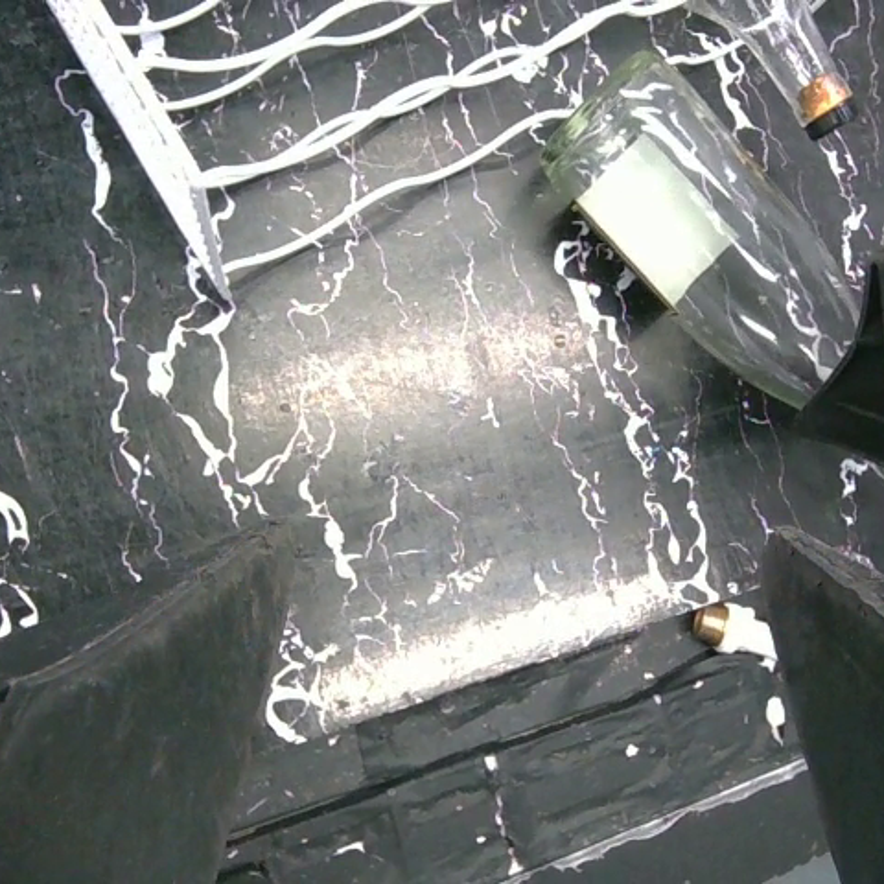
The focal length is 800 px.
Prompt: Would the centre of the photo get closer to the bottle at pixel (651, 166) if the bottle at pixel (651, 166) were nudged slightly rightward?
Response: No.

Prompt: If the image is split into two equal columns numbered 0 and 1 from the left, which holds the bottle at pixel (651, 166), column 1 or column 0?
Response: Column 1.

